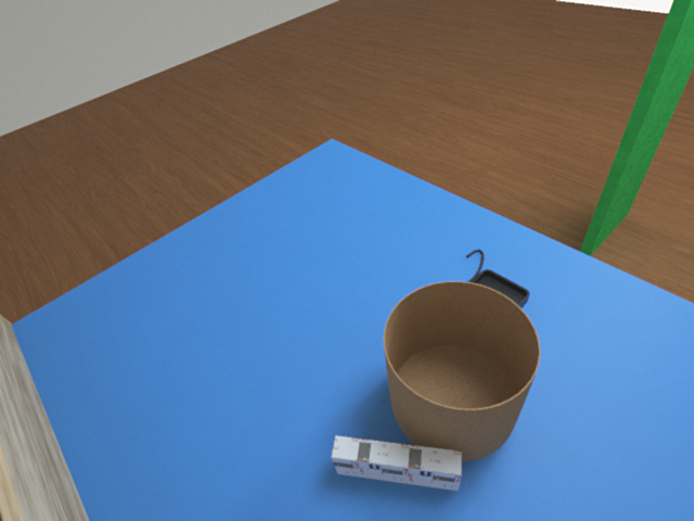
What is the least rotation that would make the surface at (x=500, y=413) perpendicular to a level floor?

About 0°

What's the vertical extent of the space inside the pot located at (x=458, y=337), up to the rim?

About 7.0 inches

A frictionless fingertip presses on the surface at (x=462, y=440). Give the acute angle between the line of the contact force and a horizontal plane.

About 1°

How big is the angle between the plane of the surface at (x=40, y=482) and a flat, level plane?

About 90°

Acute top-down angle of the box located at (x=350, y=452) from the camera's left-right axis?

About 10°

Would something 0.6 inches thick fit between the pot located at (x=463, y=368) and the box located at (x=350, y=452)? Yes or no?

No

